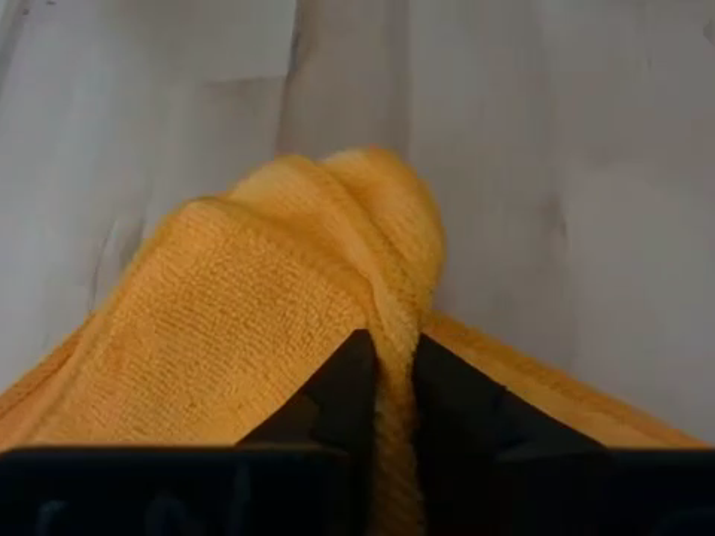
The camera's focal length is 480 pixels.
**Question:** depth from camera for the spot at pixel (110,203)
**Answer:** 0.171 m

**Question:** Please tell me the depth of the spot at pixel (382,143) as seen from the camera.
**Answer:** 0.163 m

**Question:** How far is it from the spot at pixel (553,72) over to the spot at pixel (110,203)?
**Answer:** 0.160 m

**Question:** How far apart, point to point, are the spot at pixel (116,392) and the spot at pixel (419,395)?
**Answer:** 0.085 m

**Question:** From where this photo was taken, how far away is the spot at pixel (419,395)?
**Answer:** 0.087 m

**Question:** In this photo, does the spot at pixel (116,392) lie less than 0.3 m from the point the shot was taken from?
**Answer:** yes

